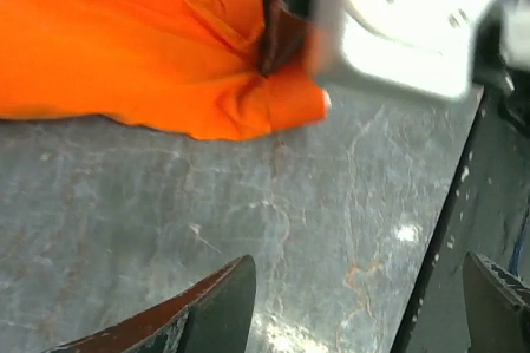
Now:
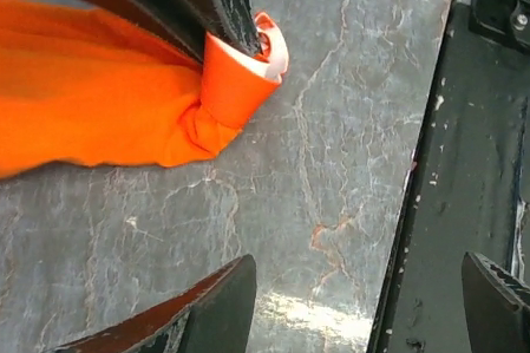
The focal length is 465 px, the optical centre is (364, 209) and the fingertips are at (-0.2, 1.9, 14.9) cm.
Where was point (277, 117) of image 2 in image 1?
[332, 157]
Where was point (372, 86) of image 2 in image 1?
[413, 146]
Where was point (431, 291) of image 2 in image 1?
[436, 341]
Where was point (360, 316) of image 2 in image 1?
out of view
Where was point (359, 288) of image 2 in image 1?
[379, 329]
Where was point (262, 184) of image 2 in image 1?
[312, 218]
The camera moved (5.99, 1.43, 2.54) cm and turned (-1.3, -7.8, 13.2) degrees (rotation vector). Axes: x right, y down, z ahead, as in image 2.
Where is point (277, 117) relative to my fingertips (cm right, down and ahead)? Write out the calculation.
Same point in image 1: (332, 157)
Lens distortion: small
Without the rotation = (332, 157) rotated by (1.3, 7.8, -13.2) degrees = (383, 148)
Disparity in x = 383 − 277 = 106 px
Pixels from centre = 383 − 364 = 19 px
Depth = (focal length × move right − pixels from centre × move ahead) / disparity = (465 × 5.99 − 19 × 2.54) / 106 = (2785.35 − 48.26) / 106 = 2737.09 / 106 = 25.8 cm
Right of the camera = (x − centre x) × depth / focal length = (277 − 364) × 25.8 / 465 = -4.8 cm
Down from the camera = (y − centre y) × depth / focal length = (117 − 209) × 25.8 / 465 = -5.1 cm
From the fingertips = (right, down, depth) − fingertips = (-4.8, -5.1, 25.8) − (-0.2, 1.9, 14.9) = (-4.6, -7.0, 10.9) cm
Between the fingers? no
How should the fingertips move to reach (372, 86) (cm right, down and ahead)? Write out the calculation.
Same point in image 1: (413, 146)
Lens distortion: small
Without the rotation = (413, 146) rotated by (1.3, 7.8, -13.2) degrees = (461, 117)
Disparity in x = 461 − 372 = 89 px
Pixels from centre = 461 − 364 = 97 px
Depth = (focal length × move right − pixels from centre × move ahead) / disparity = (465 × 5.99 − 97 × 2.54) / 89 = (2785.35 − 246.38) / 89 = 2538.97 / 89 = 28.5 cm
Right of the camera = (x − centre x) × depth / focal length = (372 − 364) × 28.5 / 465 = 0.5 cm
Down from the camera = (y − centre y) × depth / focal length = (86 − 209) × 28.5 / 465 = -7.5 cm
From the fingertips = (right, down, depth) − fingertips = (0.5, -7.5, 28.5) − (-0.2, 1.9, 14.9) = (0.7, -9.4, 13.6) cm
Between the fingers? no
